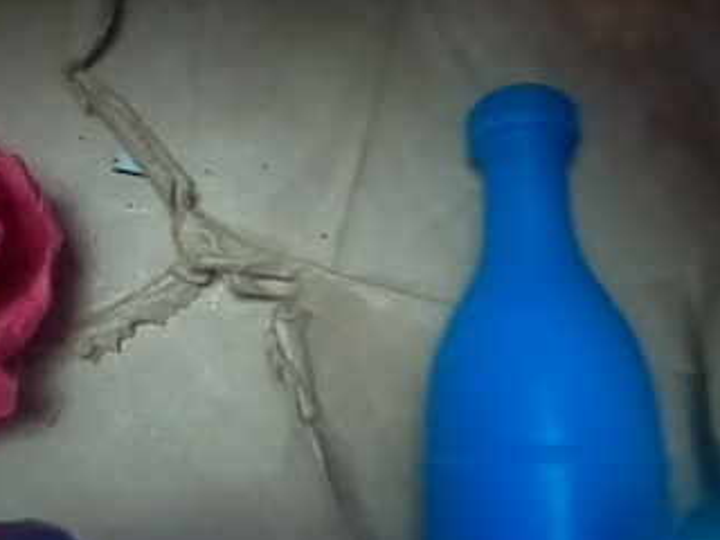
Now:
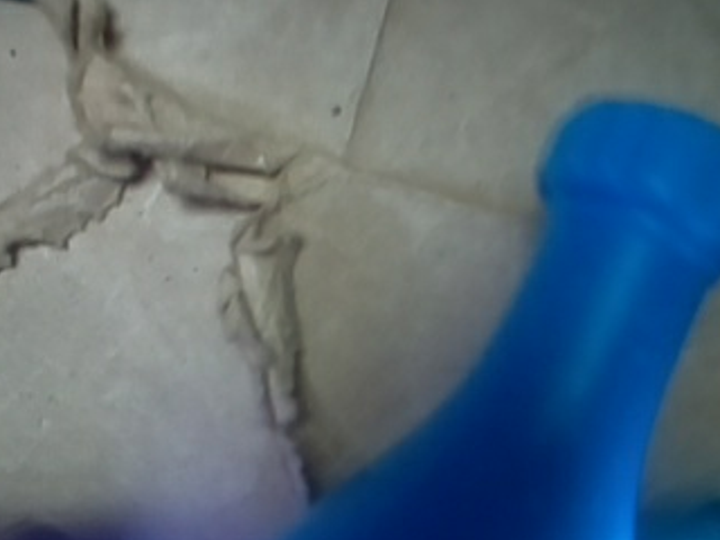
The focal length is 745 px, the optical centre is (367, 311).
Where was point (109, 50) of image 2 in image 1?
[192, 207]
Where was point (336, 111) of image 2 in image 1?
[324, 237]
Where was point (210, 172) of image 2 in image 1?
[254, 278]
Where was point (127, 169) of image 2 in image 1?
[204, 278]
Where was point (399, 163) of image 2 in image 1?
[363, 270]
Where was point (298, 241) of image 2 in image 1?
[308, 314]
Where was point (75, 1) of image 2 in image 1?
[174, 180]
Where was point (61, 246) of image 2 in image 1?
[162, 323]
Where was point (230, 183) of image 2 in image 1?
[266, 285]
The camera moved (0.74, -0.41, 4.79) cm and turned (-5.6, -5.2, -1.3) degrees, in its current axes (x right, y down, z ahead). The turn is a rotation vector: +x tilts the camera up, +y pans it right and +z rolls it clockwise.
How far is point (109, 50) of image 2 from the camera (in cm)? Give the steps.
In image 1: (192, 207)
Lens distortion: small
Without the rotation = (192, 207) rotated by (5.6, 5.2, 1.3) degrees = (263, 131)
Shift in x = 263 - 109 = 154 px
Pixels from centre = 263 - 367 = -104 px
Depth = (focal length * move right - pixels from centre * move ahead) / shift = (745 * 0.74 - (-104) * 4.79) / 154 = (551.3 - (-498.16)) / 154 = 1049.46 / 154 = 6.8 cm
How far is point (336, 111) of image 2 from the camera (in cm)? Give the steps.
In image 1: (324, 237)
Lens distortion: small
Without the rotation = (324, 237) rotated by (5.6, 5.2, 1.3) degrees = (394, 162)
Shift in x = 394 - 336 = 58 px
Pixels from centre = 394 - 367 = 27 px
Depth = (focal length * move right - pixels from centre * move ahead) / shift = (745 * 0.74 - 27 * 4.79) / 58 = (551.3 - 129.33) / 58 = 421.97 / 58 = 7.3 cm
